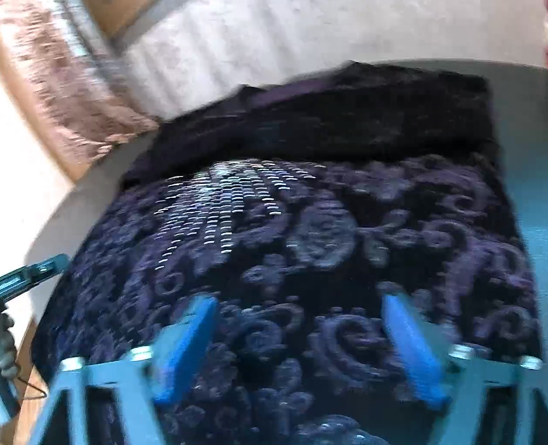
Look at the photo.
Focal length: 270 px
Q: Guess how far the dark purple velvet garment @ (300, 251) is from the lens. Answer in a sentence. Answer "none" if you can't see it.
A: Its depth is about 15.6cm.
